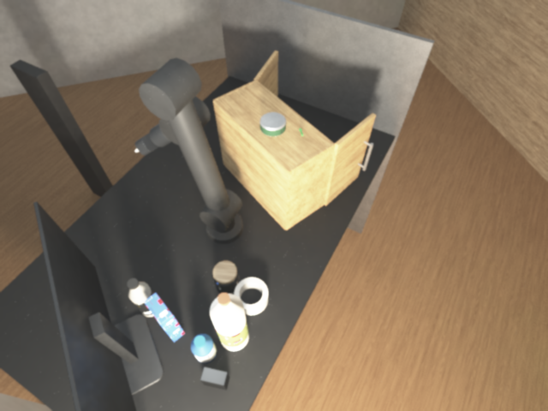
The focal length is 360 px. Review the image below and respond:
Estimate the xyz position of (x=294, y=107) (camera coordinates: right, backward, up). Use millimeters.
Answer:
(97, -1758, 473)

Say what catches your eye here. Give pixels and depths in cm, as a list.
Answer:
- box [164, 317]: 99.2 cm
- bottle [204, 348]: 100.7 cm

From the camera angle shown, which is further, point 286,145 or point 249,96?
point 249,96

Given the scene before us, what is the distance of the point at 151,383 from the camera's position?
3.424 feet

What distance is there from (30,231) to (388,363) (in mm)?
2287

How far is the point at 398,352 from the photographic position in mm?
1908

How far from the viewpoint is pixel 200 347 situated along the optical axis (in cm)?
99.6

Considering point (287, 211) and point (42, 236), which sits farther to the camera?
point (287, 211)

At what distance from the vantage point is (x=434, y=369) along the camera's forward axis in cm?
186.0

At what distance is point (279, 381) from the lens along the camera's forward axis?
1.83 metres

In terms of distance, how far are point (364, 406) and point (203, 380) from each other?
1.11 meters

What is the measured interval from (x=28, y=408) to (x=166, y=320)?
99.0 centimetres

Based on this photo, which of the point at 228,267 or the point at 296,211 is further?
the point at 296,211

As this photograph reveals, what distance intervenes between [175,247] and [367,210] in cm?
121.8

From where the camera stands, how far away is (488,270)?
85.93 inches

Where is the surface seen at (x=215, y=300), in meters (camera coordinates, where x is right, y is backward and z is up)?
(-0.150, -0.935, -0.245)

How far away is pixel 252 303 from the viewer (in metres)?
1.19

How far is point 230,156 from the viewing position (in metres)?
1.42
